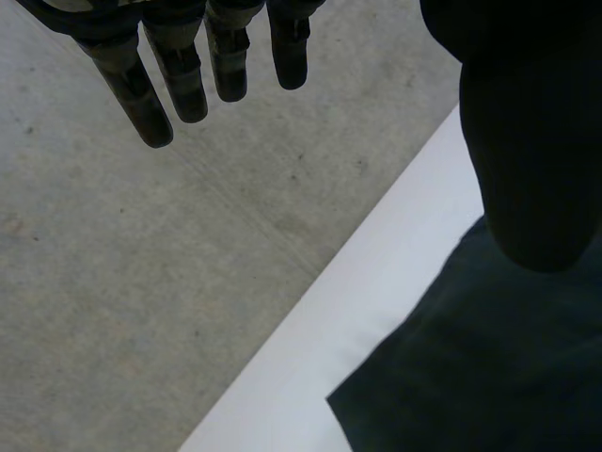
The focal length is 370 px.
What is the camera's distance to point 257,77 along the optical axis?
647 millimetres

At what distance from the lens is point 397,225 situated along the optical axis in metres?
0.549

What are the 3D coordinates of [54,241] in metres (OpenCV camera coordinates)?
(-0.368, 0.018, 0.544)

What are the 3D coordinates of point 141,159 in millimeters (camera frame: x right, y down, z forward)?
(-255, -111, 585)

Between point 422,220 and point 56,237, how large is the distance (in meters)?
0.529

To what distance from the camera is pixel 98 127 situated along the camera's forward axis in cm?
56.8

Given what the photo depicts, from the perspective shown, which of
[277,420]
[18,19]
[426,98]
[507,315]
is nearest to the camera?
[507,315]

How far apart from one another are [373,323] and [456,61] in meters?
0.648

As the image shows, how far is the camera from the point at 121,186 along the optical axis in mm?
575

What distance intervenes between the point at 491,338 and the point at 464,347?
0.022m

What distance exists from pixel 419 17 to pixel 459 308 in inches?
26.80

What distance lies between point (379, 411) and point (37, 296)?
1.681ft

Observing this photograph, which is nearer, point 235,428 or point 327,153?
point 235,428

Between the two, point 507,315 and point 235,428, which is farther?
point 235,428

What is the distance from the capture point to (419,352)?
1.007ft

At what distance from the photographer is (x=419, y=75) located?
2.457ft

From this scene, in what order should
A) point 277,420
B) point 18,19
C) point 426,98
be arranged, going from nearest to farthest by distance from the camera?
point 277,420 < point 18,19 < point 426,98

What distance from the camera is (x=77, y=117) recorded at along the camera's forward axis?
1.836 feet

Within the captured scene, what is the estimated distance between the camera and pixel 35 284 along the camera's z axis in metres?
0.535

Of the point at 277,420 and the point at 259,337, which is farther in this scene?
the point at 259,337

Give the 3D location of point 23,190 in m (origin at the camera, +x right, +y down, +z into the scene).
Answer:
(-0.406, -0.056, 0.535)

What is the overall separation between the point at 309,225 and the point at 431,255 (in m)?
0.292

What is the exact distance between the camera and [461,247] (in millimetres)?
375
